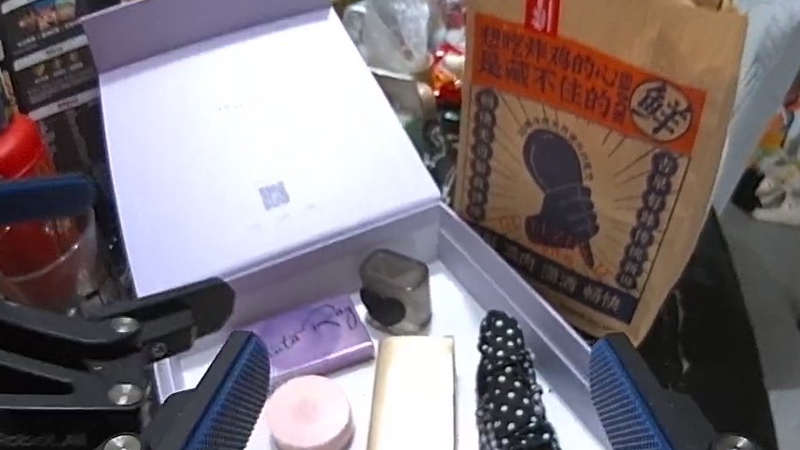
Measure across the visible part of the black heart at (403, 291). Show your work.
Actual size ≈ 4.6 cm
Endpoints: (360, 294), (429, 290)
Size in pixels = √((429 - 360)² + (294 - 290)²) = 69 px
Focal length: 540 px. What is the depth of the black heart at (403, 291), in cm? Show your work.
Depth = focal length · actual size / size in pixels = 540 · 4.6 / 69 = 36.0 cm
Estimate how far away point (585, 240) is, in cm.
31.6
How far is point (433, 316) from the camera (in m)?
0.369
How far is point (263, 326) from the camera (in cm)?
34.1
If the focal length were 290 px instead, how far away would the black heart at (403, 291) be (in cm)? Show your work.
Depth = focal length · actual size / size in pixels = 290 · 4.6 / 69 = 19.3 cm
